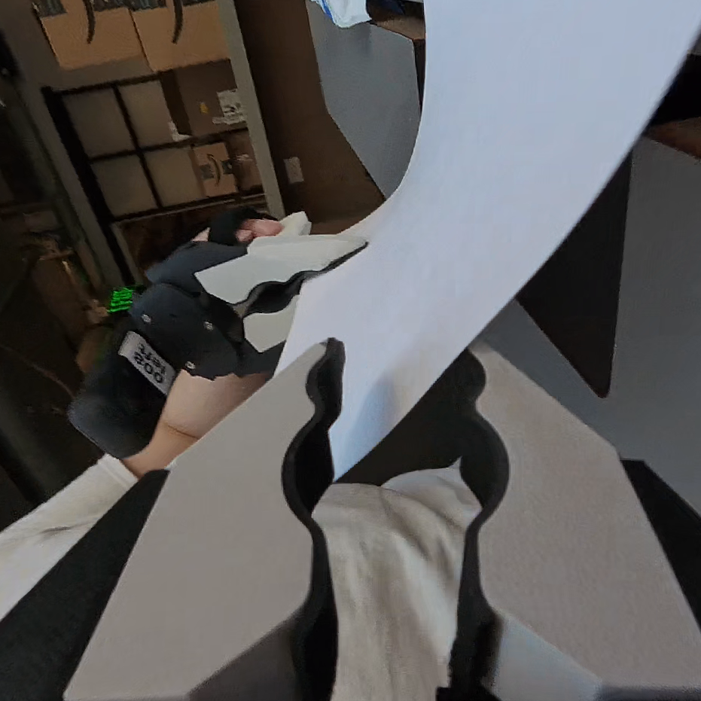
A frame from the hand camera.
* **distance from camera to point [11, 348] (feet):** 10.8
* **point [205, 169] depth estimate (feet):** 10.7
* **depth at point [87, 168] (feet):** 16.2
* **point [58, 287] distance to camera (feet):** 15.9
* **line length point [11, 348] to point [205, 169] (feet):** 4.4
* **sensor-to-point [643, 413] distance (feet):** 0.6
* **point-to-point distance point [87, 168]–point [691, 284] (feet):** 17.6
